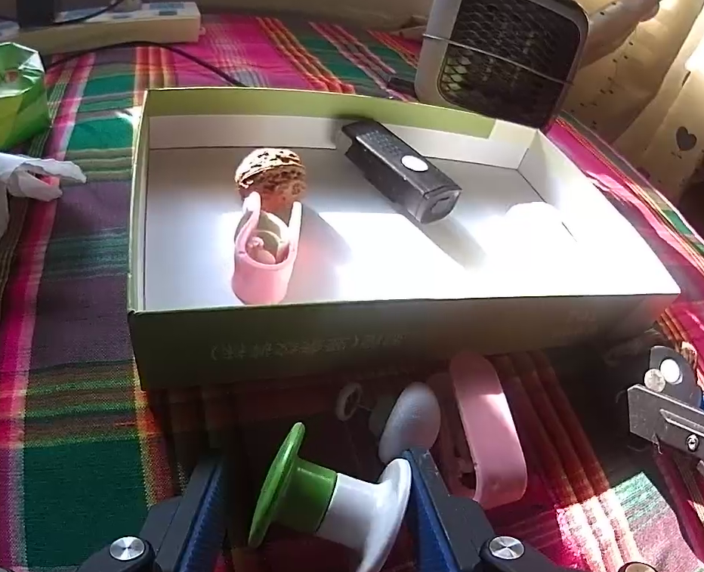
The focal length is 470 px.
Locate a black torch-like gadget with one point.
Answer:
[402,171]

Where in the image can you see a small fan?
[501, 37]

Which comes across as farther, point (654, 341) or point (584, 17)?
point (584, 17)

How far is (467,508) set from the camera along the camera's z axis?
0.292 ft

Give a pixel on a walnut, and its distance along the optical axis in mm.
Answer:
[268,171], 185 mm

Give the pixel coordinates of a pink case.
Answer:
(265, 267)

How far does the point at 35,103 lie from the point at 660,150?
3.296ft

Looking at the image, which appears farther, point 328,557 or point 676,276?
point 676,276

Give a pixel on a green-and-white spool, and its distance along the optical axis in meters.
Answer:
(341,508), 0.099 meters

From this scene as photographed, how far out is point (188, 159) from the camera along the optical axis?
21.6 cm

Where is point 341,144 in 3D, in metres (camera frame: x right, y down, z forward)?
(-0.005, -0.075, 0.239)

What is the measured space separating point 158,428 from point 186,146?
153 mm

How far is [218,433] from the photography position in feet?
0.41

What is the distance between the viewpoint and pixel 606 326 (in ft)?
0.61

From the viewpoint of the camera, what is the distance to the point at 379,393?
0.15 meters

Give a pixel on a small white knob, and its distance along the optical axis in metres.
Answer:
(409, 418), 0.122 metres

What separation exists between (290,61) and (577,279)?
28.5 cm

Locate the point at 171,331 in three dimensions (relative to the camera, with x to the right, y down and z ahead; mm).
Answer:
(-45, 11, 110)

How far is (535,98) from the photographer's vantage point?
0.32m

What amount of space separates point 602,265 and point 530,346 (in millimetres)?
105

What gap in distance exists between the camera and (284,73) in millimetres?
335

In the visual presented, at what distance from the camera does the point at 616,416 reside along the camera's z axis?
0.565 feet

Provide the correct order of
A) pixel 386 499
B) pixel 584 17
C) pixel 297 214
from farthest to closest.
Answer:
1. pixel 584 17
2. pixel 297 214
3. pixel 386 499
